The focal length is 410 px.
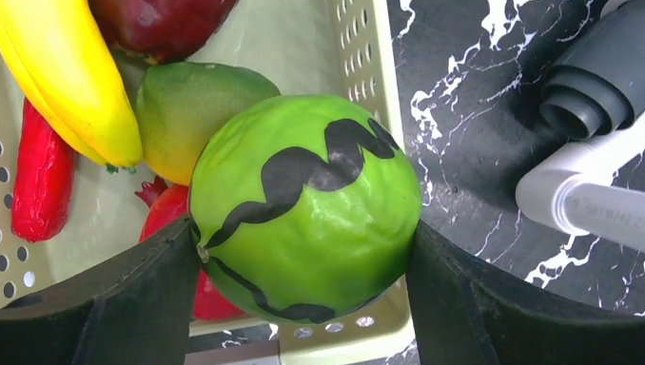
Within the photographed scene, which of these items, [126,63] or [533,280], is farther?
[533,280]

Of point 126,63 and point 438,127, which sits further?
point 438,127

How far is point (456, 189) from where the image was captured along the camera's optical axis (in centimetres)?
26.3

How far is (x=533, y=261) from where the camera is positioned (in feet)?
0.898

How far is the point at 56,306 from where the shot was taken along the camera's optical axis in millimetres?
67

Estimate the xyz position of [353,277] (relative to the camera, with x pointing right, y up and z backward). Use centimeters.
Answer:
(0.9, -2.7, -11.7)

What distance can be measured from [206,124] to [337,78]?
0.098 metres

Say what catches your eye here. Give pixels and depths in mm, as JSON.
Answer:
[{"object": "banana", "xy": [47, 49], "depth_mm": 153}, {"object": "red chili", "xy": [43, 182], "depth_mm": 206}, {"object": "pale perforated basket", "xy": [361, 59], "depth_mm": 196}, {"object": "yellow-green mango", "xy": [189, 105], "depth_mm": 173}, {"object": "green melon", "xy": [294, 182], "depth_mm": 110}]

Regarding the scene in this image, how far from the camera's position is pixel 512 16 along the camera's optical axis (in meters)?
0.253

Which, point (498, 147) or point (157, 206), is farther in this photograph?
point (498, 147)

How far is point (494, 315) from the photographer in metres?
0.077

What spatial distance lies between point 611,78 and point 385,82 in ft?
0.427

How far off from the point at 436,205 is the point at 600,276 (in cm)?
12.5

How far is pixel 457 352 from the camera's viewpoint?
3.77 inches

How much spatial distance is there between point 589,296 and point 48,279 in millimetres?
344

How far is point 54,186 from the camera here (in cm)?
21.0

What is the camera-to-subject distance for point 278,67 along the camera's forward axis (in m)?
0.240

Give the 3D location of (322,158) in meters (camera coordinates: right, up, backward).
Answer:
(0.000, 0.007, -0.112)
